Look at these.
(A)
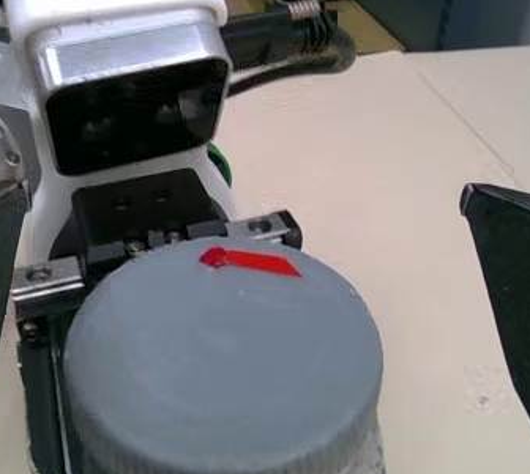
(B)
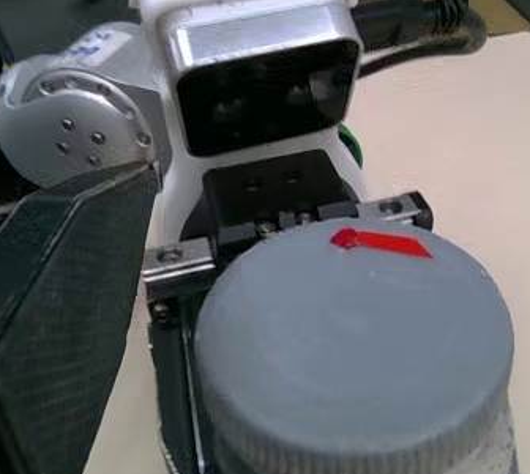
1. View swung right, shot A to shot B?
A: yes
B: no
B: no
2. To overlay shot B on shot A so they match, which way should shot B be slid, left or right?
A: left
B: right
A: left
